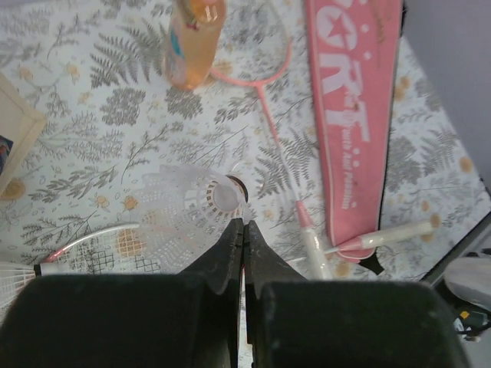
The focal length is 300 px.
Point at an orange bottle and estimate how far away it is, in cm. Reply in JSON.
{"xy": [196, 19], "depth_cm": 33.0}
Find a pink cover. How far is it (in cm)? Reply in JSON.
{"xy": [354, 34], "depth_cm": 60.8}
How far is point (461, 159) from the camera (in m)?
0.686
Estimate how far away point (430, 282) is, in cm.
59.1
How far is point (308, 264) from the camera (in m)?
0.502
